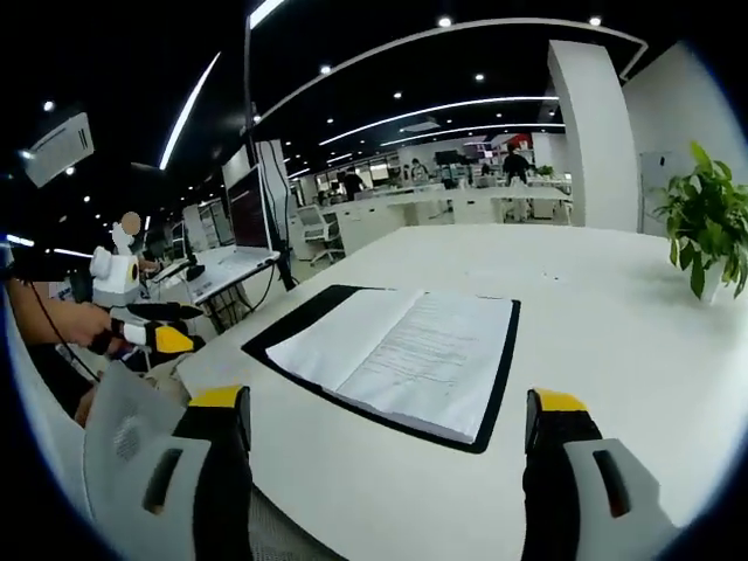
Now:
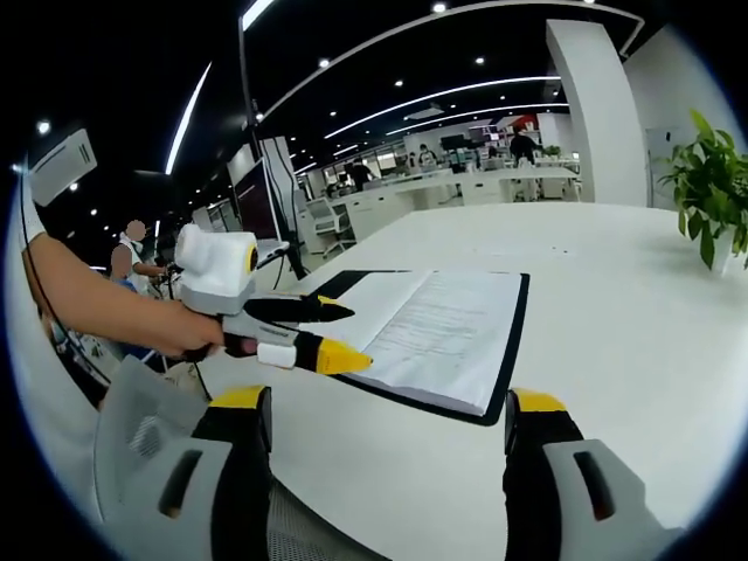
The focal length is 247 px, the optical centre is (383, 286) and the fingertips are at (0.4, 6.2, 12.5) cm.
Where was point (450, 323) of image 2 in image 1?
[441, 348]
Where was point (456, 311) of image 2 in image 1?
[447, 336]
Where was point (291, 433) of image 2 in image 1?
[276, 448]
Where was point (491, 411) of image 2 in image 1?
[480, 439]
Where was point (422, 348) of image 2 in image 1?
[413, 374]
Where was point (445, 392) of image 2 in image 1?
[435, 419]
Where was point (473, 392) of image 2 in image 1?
[463, 421]
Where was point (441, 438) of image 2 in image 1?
[429, 464]
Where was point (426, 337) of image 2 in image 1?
[416, 362]
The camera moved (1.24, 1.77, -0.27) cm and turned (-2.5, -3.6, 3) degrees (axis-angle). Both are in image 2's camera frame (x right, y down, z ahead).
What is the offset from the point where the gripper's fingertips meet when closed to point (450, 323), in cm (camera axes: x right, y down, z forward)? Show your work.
In image 1: (441, 348)
Lens distortion: too large to triangulate
Depth by eye ≈ 34.5 cm
Right of the camera ≈ 9.7 cm
Down from the camera ≈ 5.4 cm
Offset = (right, down, depth) - fingertips = (9.7, 5.4, 34.5) - (0.4, 6.2, 12.5) = (9.3, -0.8, 22.0) cm
Between the fingers? no
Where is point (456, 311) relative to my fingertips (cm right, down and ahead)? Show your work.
In image 1: (447, 336)
Lens distortion: too large to triangulate
Depth by eye ≈ 36.5 cm
Right of the camera ≈ 11.1 cm
Down from the camera ≈ 3.9 cm
Offset = (right, down, depth) - fingertips = (11.1, 3.9, 36.5) - (0.4, 6.2, 12.5) = (10.7, -2.3, 24.0) cm
Between the fingers? no
